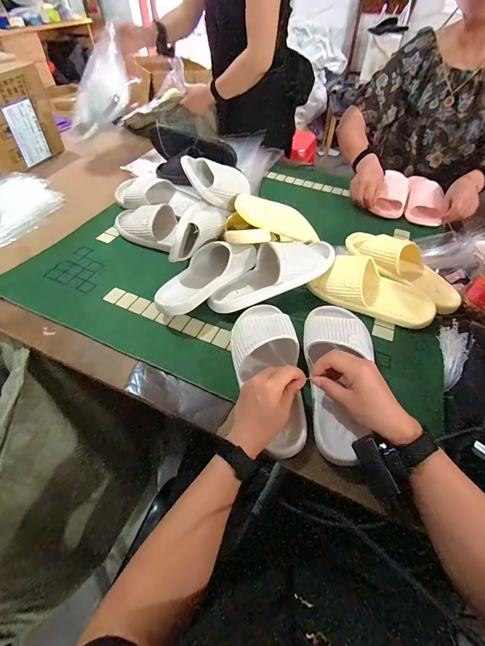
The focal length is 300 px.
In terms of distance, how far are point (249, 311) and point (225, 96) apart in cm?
77.4

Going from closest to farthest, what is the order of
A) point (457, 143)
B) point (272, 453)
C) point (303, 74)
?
point (272, 453), point (457, 143), point (303, 74)

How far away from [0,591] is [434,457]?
0.577 metres

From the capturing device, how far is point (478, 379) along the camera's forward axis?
1.568ft

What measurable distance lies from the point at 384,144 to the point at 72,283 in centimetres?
104.3

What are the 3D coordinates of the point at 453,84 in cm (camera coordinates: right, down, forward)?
(58.6, -66.5, 84.3)

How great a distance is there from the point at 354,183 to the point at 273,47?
0.430 metres

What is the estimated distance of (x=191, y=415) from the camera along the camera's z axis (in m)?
0.473

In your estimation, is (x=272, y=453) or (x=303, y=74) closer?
(x=272, y=453)

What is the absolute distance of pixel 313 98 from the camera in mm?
2329

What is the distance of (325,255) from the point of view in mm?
615

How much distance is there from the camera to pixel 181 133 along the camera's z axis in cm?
83.8

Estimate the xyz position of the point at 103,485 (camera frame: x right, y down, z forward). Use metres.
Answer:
(-0.289, 0.338, 0.629)

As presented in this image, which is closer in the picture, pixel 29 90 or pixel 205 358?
pixel 205 358

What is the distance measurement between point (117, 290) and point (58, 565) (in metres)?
0.482

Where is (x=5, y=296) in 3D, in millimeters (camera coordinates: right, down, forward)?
(-454, -51, 582)

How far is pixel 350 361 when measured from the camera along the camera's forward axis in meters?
0.396

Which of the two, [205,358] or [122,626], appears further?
[205,358]

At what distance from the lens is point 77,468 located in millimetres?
592

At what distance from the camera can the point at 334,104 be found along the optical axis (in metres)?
2.203

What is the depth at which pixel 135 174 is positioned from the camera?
864 mm

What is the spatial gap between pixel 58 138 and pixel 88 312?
32.58 inches

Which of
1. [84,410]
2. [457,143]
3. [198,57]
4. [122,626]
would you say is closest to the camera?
[122,626]
